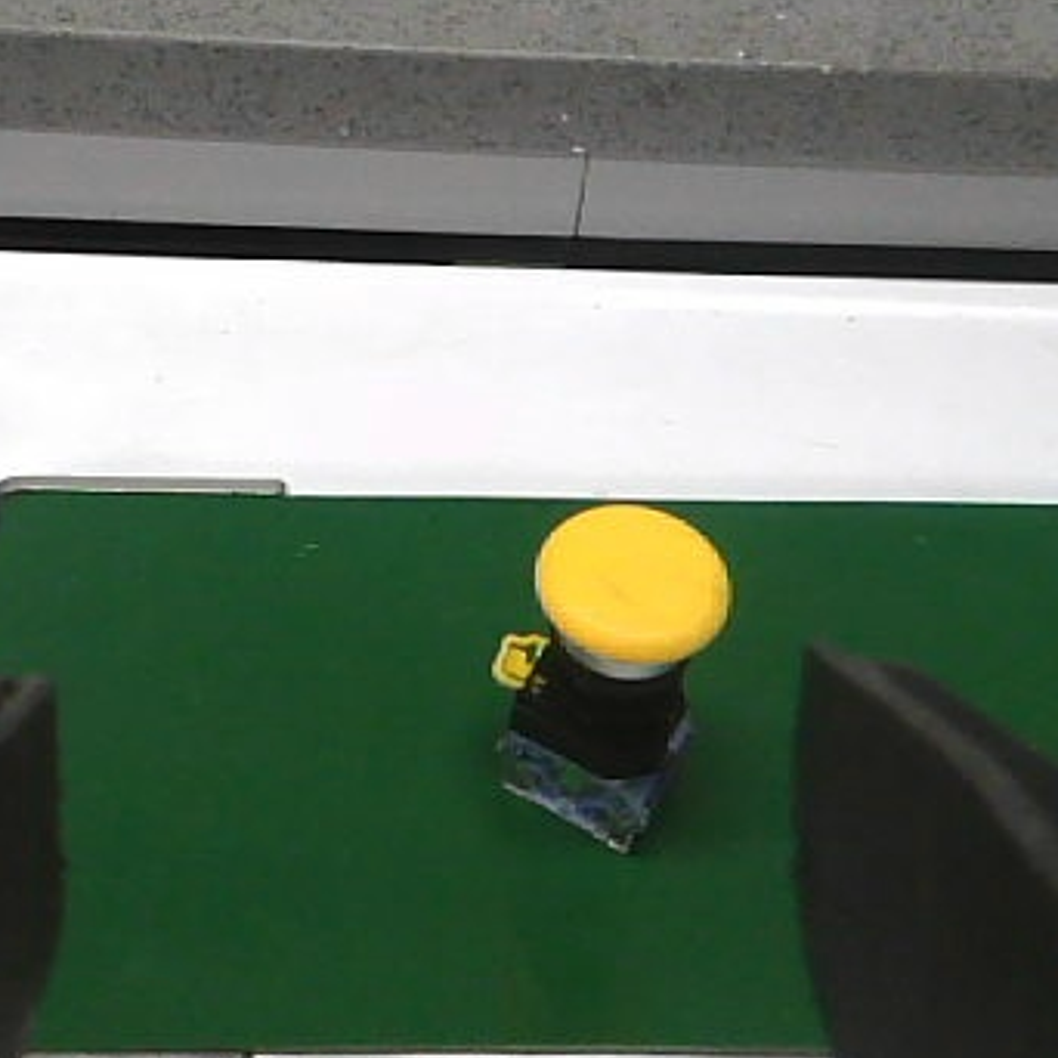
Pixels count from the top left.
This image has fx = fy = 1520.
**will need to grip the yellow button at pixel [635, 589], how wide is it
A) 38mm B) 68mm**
A

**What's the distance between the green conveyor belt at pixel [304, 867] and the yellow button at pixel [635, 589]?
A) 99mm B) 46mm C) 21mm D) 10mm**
A

